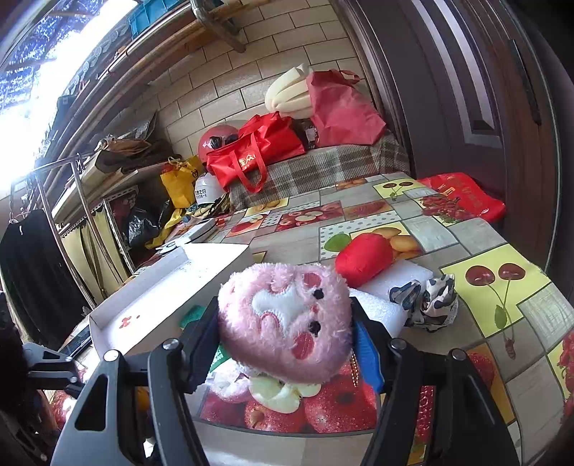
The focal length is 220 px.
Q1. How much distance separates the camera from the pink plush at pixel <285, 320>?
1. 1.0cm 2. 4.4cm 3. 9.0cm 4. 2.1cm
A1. 3. 9.0cm

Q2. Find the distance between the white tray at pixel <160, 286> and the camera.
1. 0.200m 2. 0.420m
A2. 2. 0.420m

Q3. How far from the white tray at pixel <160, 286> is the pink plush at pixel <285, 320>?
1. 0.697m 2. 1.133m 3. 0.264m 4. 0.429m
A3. 4. 0.429m

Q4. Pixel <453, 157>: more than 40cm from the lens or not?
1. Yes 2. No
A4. 1. Yes

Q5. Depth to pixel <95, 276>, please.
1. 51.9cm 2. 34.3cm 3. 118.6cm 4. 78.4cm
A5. 3. 118.6cm

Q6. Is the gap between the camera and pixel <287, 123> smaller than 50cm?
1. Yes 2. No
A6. 2. No

